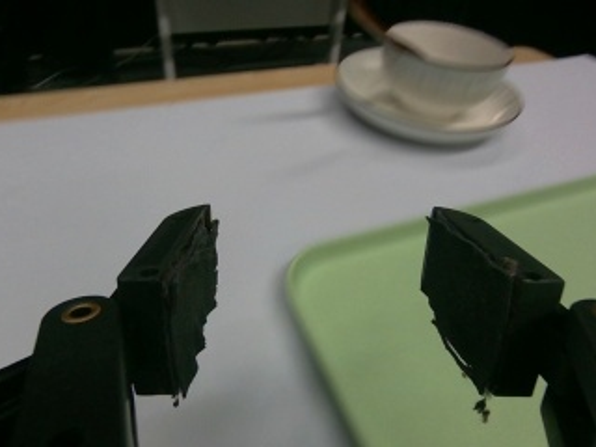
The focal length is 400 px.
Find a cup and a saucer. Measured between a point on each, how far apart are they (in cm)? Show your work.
Cup: pixel (423, 77), depth ≈ 34.2 cm
Saucer: pixel (377, 114), depth ≈ 35.3 cm
Difference across the image ≈ 4.7 cm
Depth difference = 35.3 - 34.2 = 1.1 cm
Straight-line distance = √(difference across the image² + depth difference²) = √(4.7² + 1.1²) = 4.8 cm
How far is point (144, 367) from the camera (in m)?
0.075
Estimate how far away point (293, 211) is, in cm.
29.2
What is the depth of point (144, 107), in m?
0.387
